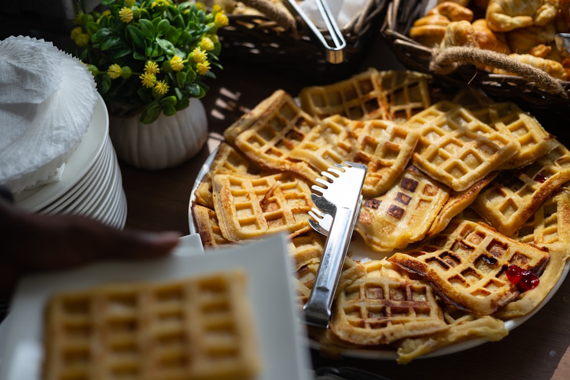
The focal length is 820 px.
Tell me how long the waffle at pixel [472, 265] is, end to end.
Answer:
167 millimeters
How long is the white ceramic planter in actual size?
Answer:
117 millimeters
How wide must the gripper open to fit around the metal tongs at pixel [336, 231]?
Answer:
45 millimeters
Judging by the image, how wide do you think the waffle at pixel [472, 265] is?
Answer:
96 millimeters
